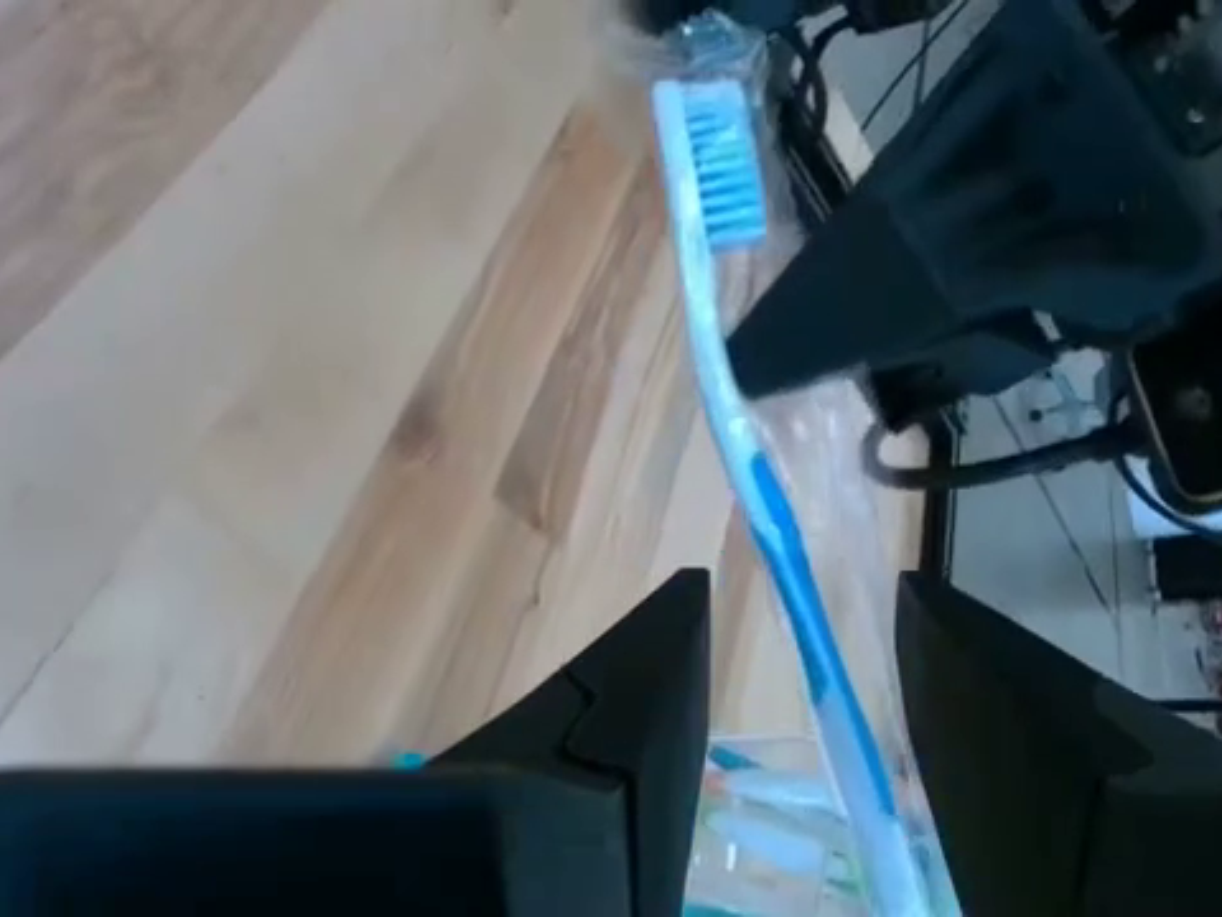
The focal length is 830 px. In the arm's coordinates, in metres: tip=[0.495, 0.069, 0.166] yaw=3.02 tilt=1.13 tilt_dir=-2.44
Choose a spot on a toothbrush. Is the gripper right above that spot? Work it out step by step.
Toothbrush: pixel (701, 110)
Spot straight below the gripper: (182, 679)
Offset right in the image ≈ 0.002 m
Offset up in the image ≈ 0.094 m
Image right, in the arm's axes = (cos(yaw), sin(yaw)) = (cos(3.02), sin(3.02)) = (-0.993, 0.121)
Image up, in the arm's axes = (-sin(yaw), cos(yaw)) = (-0.121, -0.993)
Move = offset right · image right + offset up · image up = 0.002 · (-0.993, 0.121) + 0.094 · (-0.121, -0.993) = (-0.013, -0.093) m
Target = tip + move = (0.495, 0.069) + (-0.013, -0.093) = (0.482, -0.024) m
Length of the move = √((-0.013)² + (-0.093)²) = 0.094 m
Lined up (within 0.02 m)? 0.094 ≥ 0.02, so no
